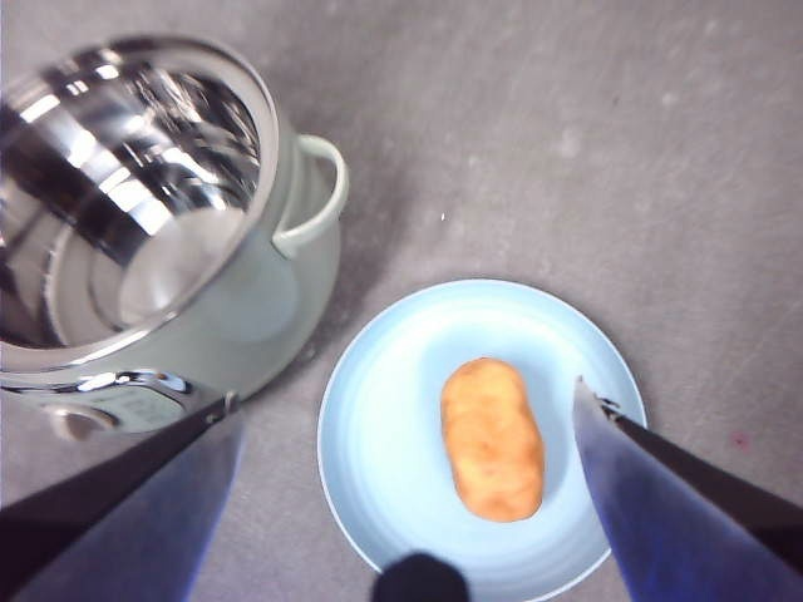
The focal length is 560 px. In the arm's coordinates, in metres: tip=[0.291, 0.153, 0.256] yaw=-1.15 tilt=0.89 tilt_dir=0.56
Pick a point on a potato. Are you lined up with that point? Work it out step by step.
Potato: at (492, 437)
Where the gripper would land if it went straight down: (468, 533)
Offset right in the picture: about 0.018 m
Offset up in the picture: about 0.043 m
Picture right, in the arm's axes = (cos(yaw), sin(yaw)) = (cos(-1.15), sin(-1.15)) = (0.408, -0.913)
Picture up, in the arm's axes = (-sin(yaw), cos(yaw)) = (0.913, 0.408)
Move = offset right * picture right + offset up * picture up = 0.018 * (0.408, -0.913) + 0.043 * (0.913, 0.408) = (0.047, 0.001) m
New position = tip + move = (0.291, 0.153) + (0.047, 0.001) = (0.338, 0.154) m
Distance to move = sqrt(0.047^2 + 0.001^2) = 0.047 m
Lined up (within 0.02 m)? 0.047 >= 0.02, so no
